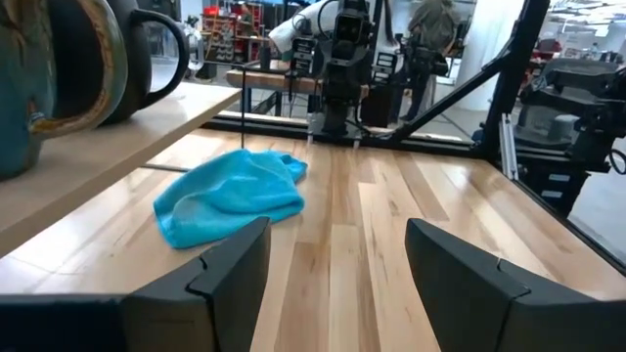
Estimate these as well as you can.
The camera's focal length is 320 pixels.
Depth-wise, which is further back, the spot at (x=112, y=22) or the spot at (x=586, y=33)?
spot at (x=586, y=33)
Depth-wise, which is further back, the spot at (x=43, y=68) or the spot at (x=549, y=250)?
spot at (x=549, y=250)
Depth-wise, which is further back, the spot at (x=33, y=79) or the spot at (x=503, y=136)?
spot at (x=503, y=136)
